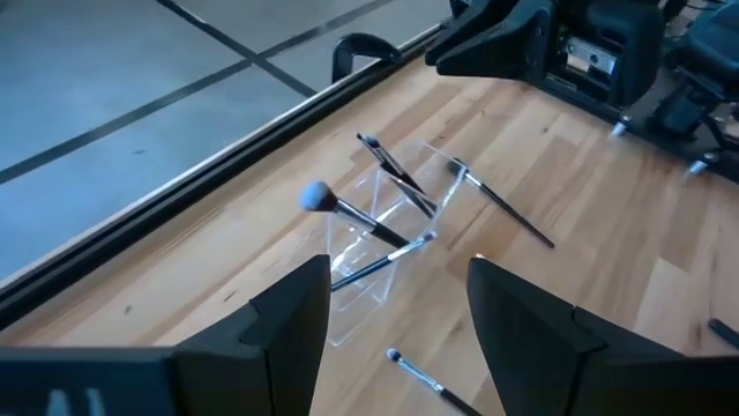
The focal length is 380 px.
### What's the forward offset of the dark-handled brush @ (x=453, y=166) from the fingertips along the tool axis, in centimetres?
The dark-handled brush @ (x=453, y=166): 35.0 cm.

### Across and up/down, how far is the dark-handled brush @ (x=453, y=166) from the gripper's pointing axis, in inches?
To line the gripper up with the dark-handled brush @ (x=453, y=166) in its own frame, it should move 3.4 in right and 1.9 in down.

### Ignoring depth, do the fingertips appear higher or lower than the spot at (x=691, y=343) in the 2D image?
The fingertips are higher in the 2D image.

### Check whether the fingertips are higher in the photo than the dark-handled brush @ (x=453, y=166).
No.

